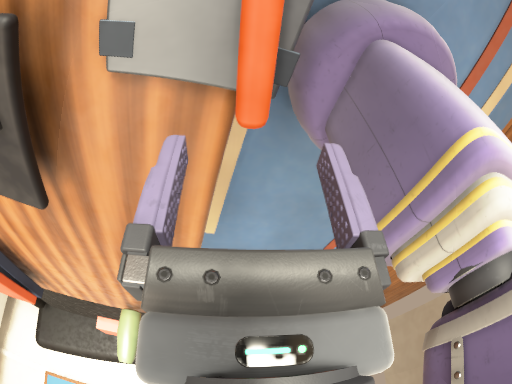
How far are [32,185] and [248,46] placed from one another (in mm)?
243

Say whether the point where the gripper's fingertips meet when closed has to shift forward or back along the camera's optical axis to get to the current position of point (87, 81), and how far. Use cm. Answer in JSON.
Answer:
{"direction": "forward", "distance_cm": 4.2}

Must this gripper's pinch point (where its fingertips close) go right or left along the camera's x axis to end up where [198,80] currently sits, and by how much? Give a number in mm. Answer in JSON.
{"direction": "left", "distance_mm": 43}

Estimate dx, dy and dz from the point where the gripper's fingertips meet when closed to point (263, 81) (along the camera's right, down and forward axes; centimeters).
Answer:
(0.5, -5.0, 2.5)

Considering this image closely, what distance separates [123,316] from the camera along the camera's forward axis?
660 mm

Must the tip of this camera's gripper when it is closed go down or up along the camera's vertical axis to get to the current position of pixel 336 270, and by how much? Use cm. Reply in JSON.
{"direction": "down", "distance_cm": 4.4}

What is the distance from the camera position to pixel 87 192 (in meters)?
0.280

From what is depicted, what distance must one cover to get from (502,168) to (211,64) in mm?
312

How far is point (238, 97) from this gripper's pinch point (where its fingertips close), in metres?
0.059

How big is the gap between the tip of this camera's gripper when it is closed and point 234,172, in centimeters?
79.0

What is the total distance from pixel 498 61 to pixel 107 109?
1.093 m

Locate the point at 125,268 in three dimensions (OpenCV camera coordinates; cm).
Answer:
(-4.1, 2.4, 7.1)

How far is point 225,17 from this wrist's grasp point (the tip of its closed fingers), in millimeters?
97

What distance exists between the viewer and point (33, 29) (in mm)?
121

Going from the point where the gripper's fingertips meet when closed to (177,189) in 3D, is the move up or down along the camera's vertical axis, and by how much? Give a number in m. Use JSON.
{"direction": "down", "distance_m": 0.020}

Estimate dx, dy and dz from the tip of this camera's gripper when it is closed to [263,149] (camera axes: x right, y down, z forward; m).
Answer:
(0.025, -0.119, 0.706)

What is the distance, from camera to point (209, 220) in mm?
1130

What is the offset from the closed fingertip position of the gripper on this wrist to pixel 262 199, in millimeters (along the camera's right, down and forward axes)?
(27, 52, 909)

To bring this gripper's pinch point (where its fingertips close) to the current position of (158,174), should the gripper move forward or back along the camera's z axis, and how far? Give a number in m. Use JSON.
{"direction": "back", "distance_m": 0.029}

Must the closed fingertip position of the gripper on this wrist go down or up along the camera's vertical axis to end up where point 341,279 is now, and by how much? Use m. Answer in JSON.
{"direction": "down", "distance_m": 0.046}
